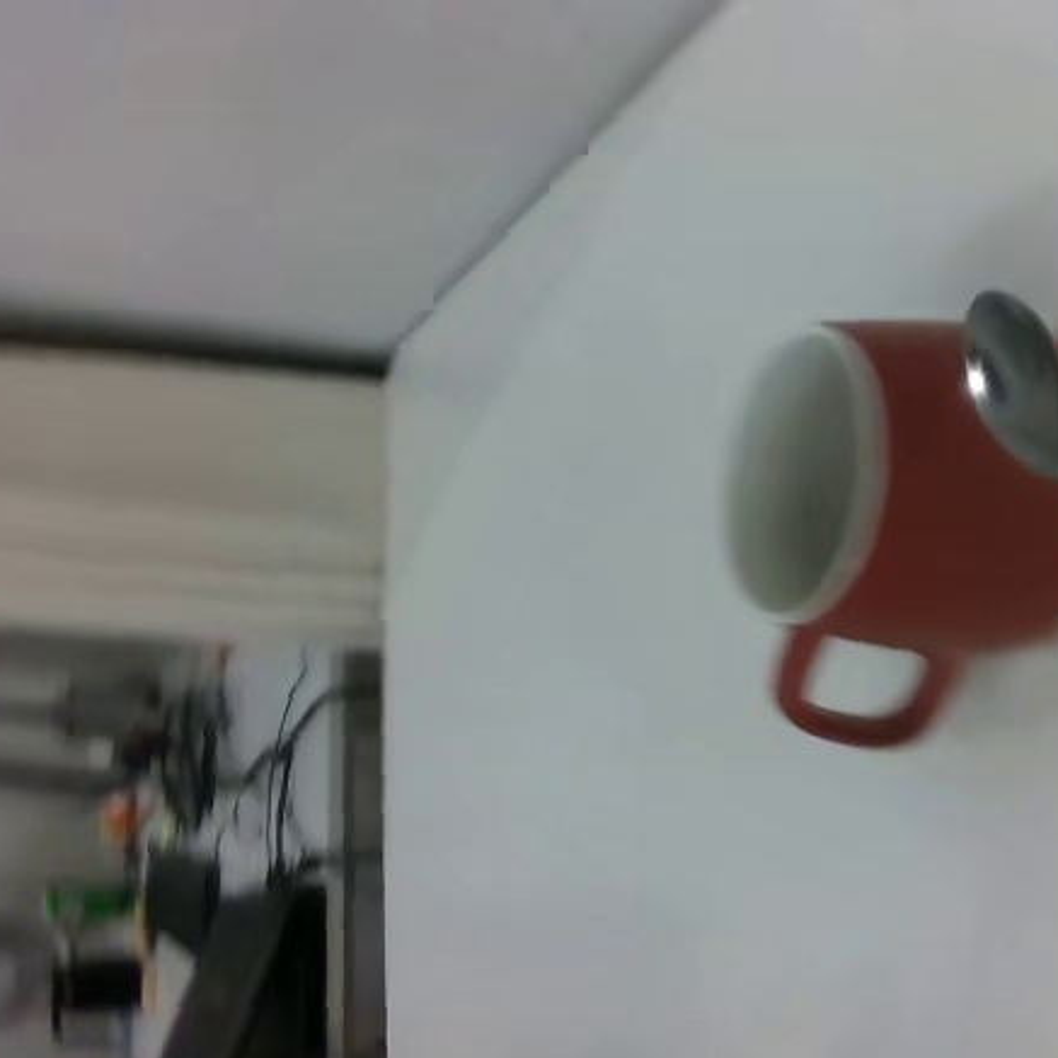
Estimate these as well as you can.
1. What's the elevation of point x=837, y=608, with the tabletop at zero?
8.6 centimeters
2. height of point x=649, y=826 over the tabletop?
0.0 centimeters
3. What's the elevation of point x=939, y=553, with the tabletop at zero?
6.8 centimeters
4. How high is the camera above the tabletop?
28.9 centimeters
